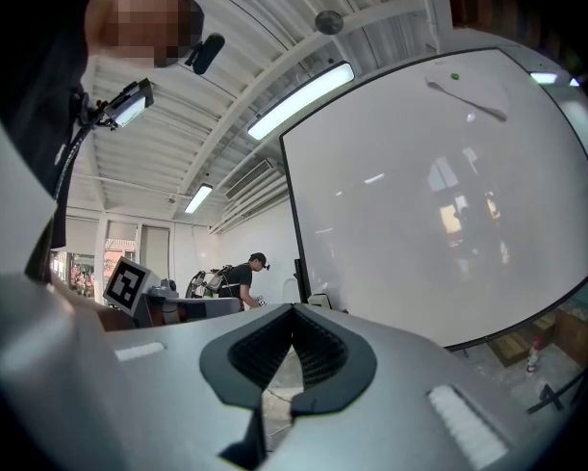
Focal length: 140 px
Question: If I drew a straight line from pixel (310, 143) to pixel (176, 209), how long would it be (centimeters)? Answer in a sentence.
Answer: Going straight from pixel (310, 143) to pixel (176, 209) covers 348.5 cm.

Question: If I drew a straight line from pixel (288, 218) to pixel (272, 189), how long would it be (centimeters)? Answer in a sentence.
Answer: Going straight from pixel (288, 218) to pixel (272, 189) covers 63.9 cm.

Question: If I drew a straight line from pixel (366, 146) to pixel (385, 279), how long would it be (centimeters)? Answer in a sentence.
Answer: Going straight from pixel (366, 146) to pixel (385, 279) covers 38.9 cm.

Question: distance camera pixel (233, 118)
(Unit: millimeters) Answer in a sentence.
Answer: The distance from the camera to pixel (233, 118) is 1243 mm.

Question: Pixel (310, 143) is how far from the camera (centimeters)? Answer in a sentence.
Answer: The depth of pixel (310, 143) is 50.1 cm.

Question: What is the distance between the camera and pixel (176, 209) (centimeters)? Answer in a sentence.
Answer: Pixel (176, 209) appears at a camera distance of 270.7 cm.

